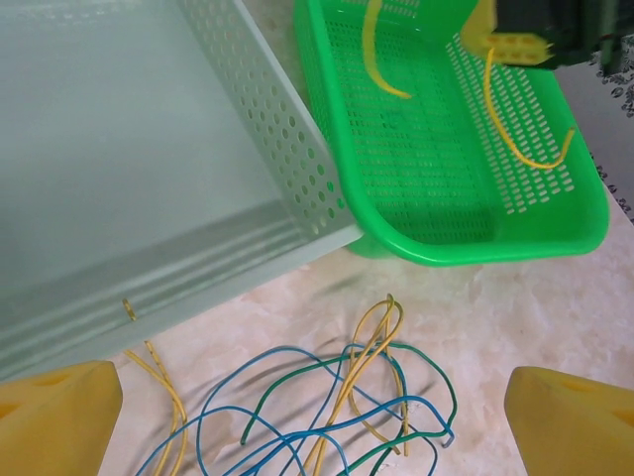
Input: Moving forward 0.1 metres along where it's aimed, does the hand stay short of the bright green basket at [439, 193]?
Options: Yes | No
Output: Yes
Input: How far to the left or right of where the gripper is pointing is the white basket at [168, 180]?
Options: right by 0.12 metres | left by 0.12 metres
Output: left by 0.12 metres
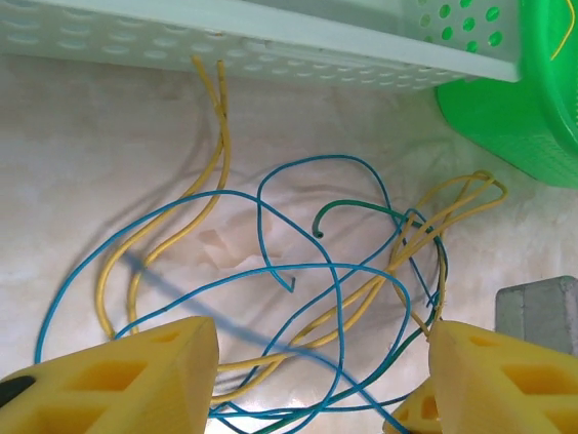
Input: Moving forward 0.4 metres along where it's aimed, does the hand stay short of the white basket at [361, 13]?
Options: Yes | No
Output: No
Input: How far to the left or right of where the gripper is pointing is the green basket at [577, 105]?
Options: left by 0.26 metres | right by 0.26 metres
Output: right by 0.26 metres
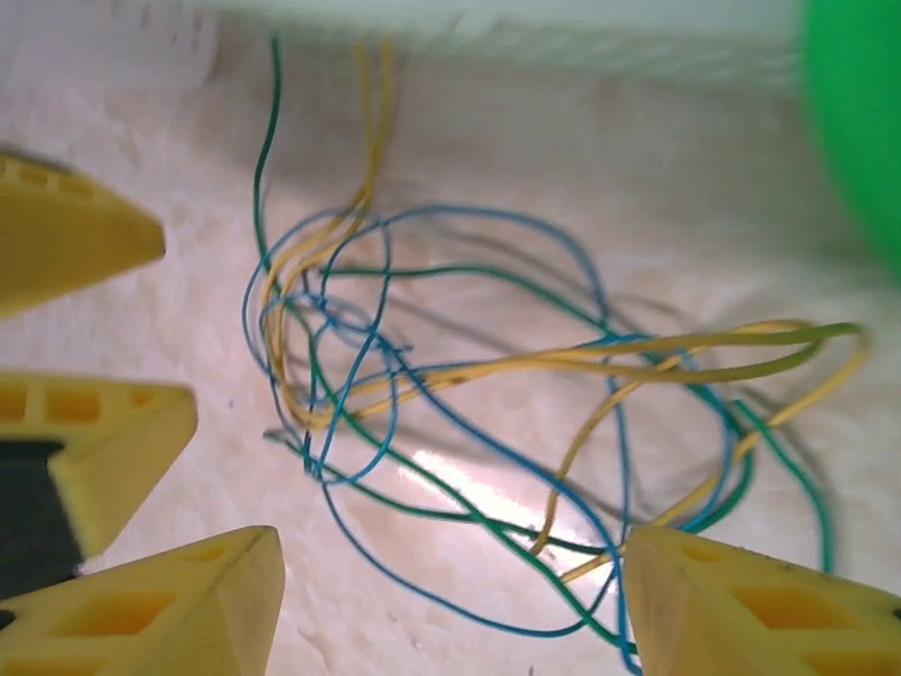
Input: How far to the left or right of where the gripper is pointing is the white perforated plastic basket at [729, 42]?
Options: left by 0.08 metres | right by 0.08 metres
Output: right by 0.08 metres
